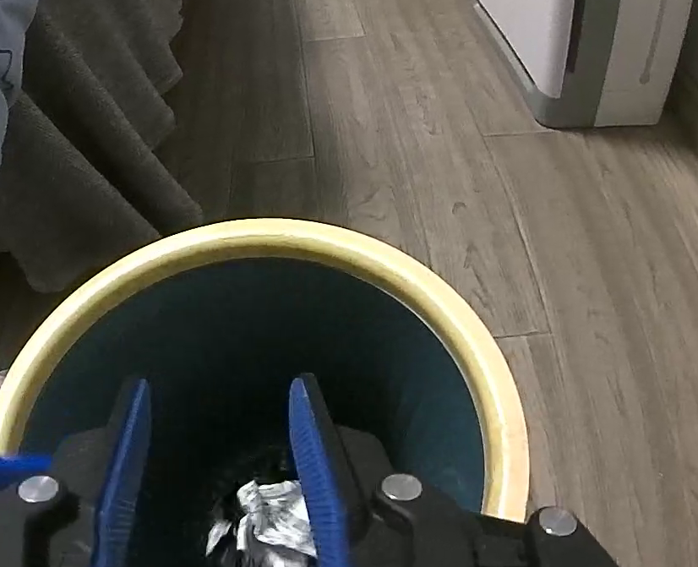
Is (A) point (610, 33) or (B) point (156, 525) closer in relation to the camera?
(B) point (156, 525)

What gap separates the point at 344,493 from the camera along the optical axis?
3.16 inches

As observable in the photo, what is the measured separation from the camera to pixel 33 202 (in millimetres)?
364

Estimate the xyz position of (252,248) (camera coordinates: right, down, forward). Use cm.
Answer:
(-5.2, -1.9, 27.7)

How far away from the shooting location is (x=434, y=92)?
0.760 meters

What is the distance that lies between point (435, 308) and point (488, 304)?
328mm

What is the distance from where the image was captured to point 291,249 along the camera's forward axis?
27.5 cm

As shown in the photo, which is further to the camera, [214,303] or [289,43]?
[289,43]

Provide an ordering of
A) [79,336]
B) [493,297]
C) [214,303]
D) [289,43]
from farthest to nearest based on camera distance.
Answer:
1. [289,43]
2. [493,297]
3. [214,303]
4. [79,336]

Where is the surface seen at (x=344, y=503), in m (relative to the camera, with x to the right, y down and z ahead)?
(0.001, 0.035, 0.078)

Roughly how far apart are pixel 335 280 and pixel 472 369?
0.297 ft

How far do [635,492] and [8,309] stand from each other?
0.766 m

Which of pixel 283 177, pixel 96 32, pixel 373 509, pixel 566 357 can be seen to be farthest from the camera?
pixel 283 177

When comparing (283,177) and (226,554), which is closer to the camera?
(226,554)

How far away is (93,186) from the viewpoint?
14.92 inches

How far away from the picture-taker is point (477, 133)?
0.703 meters

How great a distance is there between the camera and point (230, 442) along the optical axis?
0.394 metres

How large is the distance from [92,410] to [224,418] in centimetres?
12.4

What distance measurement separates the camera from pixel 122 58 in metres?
0.428

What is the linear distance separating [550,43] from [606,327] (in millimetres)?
366

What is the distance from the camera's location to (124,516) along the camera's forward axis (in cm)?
7.4

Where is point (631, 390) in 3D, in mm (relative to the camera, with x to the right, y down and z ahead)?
(307, 111, 486)

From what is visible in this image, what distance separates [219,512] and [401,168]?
0.474 meters
